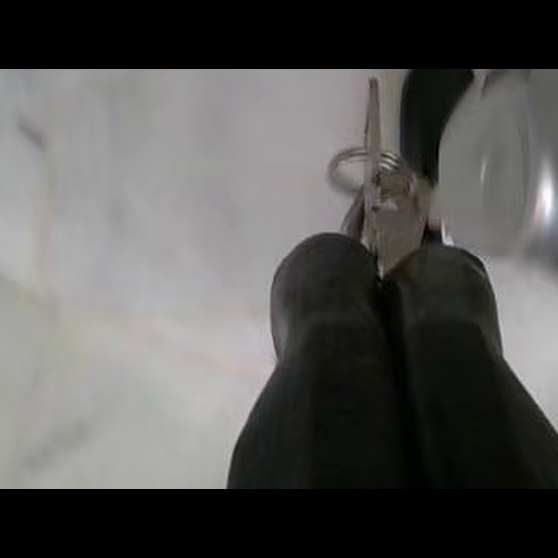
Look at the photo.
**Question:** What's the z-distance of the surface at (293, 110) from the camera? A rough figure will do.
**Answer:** 59 centimeters

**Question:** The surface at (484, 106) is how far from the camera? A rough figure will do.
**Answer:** 25 centimeters

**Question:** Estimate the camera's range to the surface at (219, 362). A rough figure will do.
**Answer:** 65 centimeters

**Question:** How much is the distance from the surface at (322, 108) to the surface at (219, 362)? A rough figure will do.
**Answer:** 26 centimeters

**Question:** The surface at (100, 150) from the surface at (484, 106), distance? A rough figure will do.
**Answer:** 45 centimeters

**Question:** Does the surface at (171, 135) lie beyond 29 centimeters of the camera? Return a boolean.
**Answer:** True

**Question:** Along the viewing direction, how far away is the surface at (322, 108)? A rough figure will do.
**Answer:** 58 centimeters

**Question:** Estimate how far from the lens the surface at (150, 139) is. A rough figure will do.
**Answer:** 61 centimeters

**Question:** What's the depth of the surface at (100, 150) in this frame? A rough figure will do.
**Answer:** 62 centimeters

